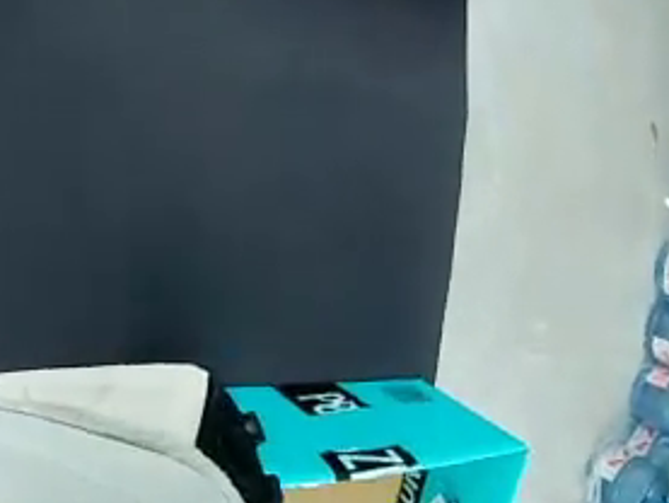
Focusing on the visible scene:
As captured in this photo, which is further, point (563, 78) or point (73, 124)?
point (563, 78)

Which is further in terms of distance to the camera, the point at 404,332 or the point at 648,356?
the point at 648,356

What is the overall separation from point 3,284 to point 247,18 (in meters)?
0.28

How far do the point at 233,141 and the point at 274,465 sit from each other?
9.47 inches

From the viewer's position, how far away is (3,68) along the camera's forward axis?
30.1 centimetres

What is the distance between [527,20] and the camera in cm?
151.2

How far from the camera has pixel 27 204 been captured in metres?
0.32

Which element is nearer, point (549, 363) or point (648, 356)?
point (549, 363)

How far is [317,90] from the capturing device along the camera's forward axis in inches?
16.03

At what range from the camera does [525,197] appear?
1571mm

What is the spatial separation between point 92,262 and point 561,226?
1.64 meters

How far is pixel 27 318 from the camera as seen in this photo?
327 millimetres

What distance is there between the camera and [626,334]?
1935 mm

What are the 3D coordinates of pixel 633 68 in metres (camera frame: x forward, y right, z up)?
(1.799, 1.268, 0.836)

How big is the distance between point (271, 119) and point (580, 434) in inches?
80.42

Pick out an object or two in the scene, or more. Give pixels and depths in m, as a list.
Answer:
- teal shoebox (375, 465): 0.289 m

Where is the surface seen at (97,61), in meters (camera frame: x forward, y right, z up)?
(0.332, -0.168, 0.150)

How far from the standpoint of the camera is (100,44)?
1.084 ft
